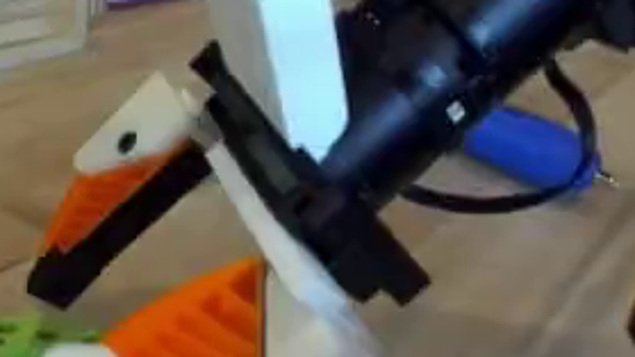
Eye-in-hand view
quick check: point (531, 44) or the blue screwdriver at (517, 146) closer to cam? Point (531, 44)
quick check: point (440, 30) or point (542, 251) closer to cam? Point (440, 30)
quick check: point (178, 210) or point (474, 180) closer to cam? Point (178, 210)
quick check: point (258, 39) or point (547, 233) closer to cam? Point (258, 39)
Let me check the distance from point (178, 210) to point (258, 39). 270 mm
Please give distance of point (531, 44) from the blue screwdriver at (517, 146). 330 mm
